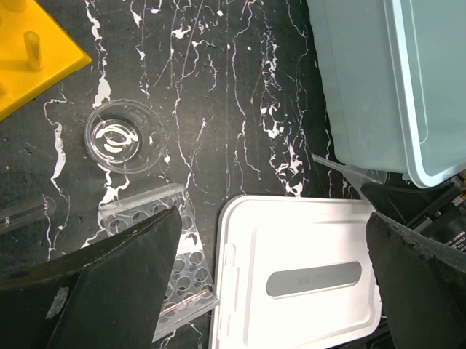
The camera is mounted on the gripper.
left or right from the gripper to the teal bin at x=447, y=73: right
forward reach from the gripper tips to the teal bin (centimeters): 33.0
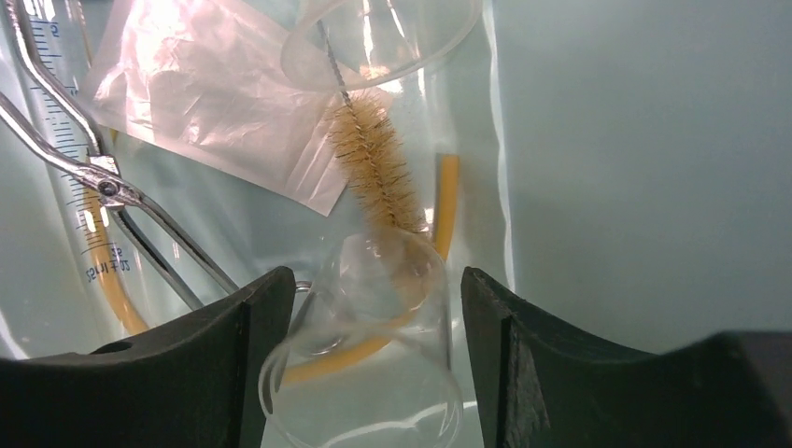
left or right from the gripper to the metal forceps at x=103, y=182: left
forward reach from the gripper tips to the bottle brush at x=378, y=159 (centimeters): 4.7
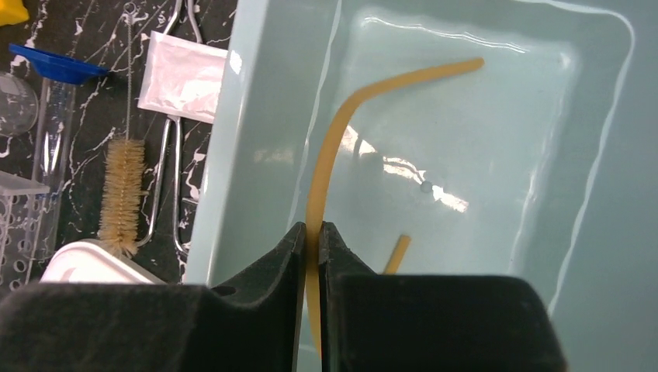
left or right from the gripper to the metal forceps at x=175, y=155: left
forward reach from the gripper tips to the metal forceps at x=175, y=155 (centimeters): 11.6
